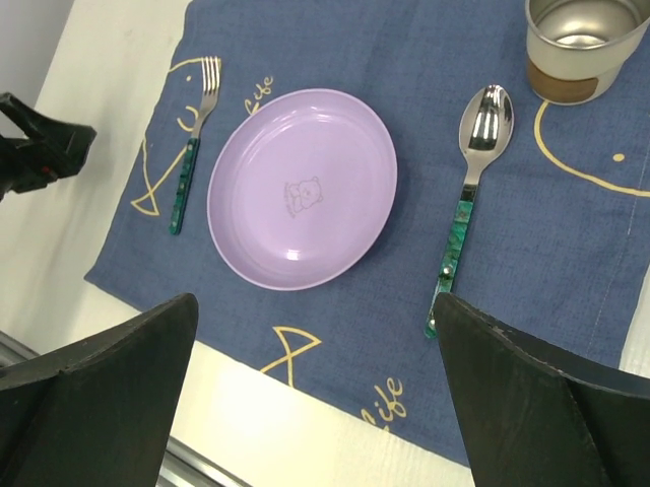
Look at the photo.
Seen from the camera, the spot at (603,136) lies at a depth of 302 mm.
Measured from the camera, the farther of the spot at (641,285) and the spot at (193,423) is the spot at (193,423).
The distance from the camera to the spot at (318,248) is 377 mm.
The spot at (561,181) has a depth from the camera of 306 mm.
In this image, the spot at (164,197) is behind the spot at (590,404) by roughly 408 mm.
